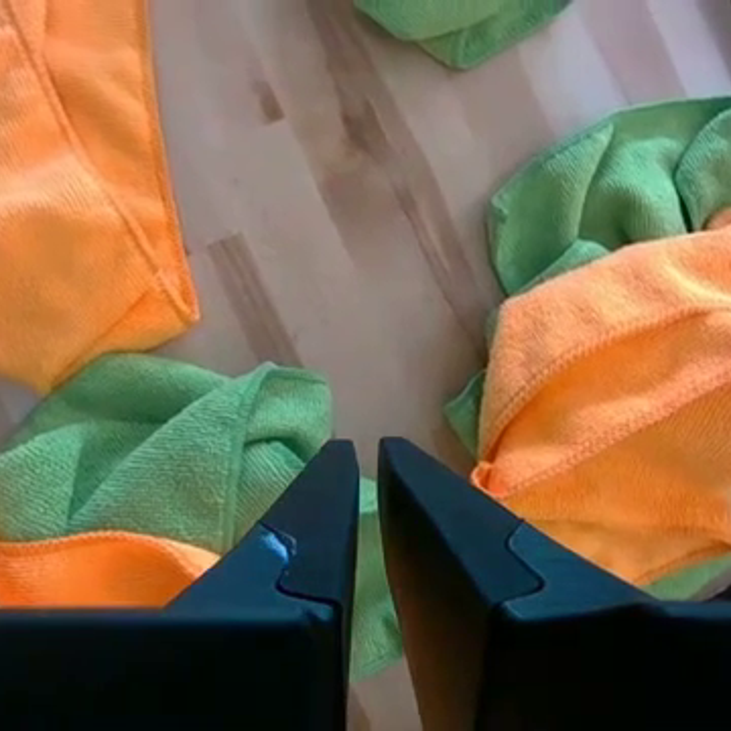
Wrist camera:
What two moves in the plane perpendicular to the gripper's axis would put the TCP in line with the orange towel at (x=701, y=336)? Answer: The in-plane displacement from the gripper axis to the orange towel at (x=701, y=336) amounts to 15 cm right and 3 cm down.
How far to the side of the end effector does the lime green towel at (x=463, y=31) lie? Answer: The sideways correction needed to align the end effector with the lime green towel at (x=463, y=31) is 6 cm right.
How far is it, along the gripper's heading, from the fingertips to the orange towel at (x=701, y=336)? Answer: For the fingertips to be even with the orange towel at (x=701, y=336), the arm must advance 16 cm.
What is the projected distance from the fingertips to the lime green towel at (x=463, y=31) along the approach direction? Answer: Ignoring sideways offset, the lime green towel at (x=463, y=31) is ahead of the fingertips along the approach axis by 27 cm.
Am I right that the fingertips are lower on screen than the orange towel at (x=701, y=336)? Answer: Yes.
